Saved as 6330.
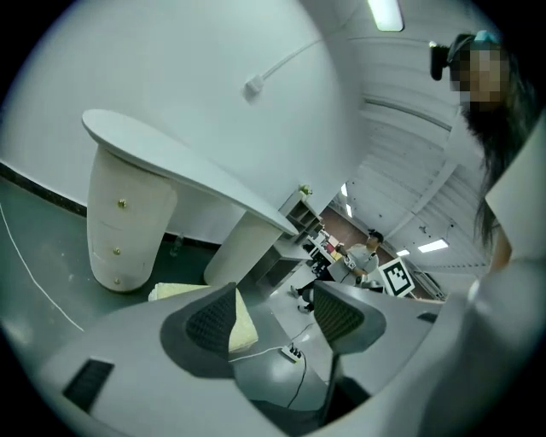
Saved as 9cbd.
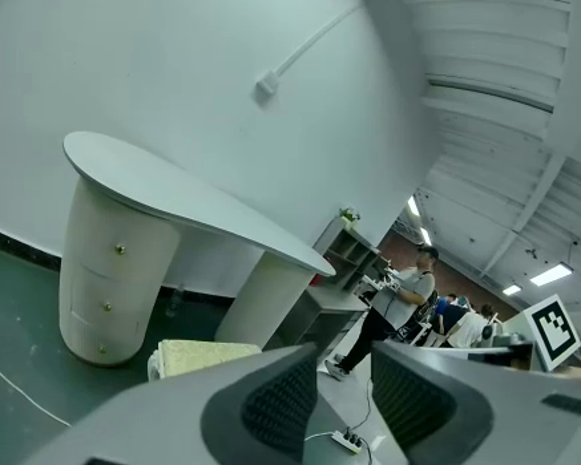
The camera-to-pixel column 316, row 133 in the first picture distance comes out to 1.128m.
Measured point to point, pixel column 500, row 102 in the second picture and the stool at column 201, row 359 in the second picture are 2.460m apart.
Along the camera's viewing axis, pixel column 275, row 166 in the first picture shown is 1.123m out.
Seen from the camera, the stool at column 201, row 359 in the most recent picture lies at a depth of 0.523m.
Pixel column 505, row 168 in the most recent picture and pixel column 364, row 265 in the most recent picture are 1.981m apart.
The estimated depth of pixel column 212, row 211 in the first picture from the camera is 1.015m.
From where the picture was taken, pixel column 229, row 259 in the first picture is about 0.825m away.
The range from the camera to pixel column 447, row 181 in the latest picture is 2.375m.
